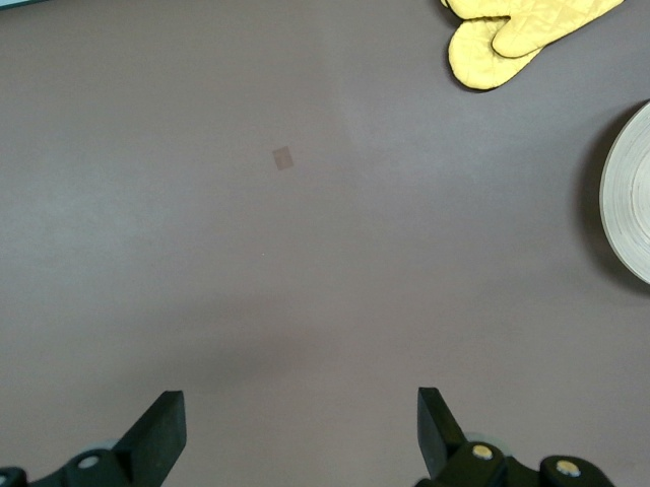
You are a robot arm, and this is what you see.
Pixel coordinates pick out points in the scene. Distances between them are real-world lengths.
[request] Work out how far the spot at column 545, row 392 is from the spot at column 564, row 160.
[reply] A straight line from the spot at column 545, row 392 to the spot at column 564, row 160 would be 34.8 cm long.
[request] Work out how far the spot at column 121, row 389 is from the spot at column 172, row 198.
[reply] A straight line from the spot at column 121, row 389 to the spot at column 172, row 198 would be 30.7 cm long.
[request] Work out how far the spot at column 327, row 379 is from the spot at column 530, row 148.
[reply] A straight line from the spot at column 327, row 379 to the spot at column 530, row 148 would be 45.2 cm long.
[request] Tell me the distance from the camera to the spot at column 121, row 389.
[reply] The spot at column 121, row 389 lies at roughly 60.5 cm from the camera.
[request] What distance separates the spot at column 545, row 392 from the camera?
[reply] In camera coordinates, the spot at column 545, row 392 has a depth of 59.5 cm.
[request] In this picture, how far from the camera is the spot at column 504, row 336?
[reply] The scene depth at the spot at column 504, row 336 is 58.8 cm.
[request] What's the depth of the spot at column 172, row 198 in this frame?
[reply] In this image, the depth of the spot at column 172, row 198 is roughly 57.5 cm.
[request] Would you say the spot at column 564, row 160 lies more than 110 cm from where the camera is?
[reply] No
